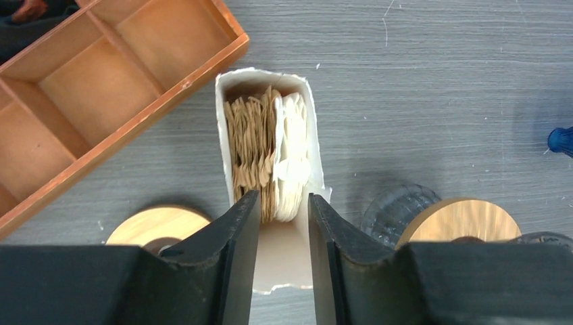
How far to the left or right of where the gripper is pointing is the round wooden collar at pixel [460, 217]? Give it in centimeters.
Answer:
right 14.3 centimeters
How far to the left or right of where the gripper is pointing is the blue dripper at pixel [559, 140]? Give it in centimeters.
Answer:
right 33.9 centimeters
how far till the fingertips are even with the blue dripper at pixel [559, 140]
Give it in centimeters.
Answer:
16.9 centimeters
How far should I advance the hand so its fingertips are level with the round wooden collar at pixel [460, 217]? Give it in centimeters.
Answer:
3.6 centimeters
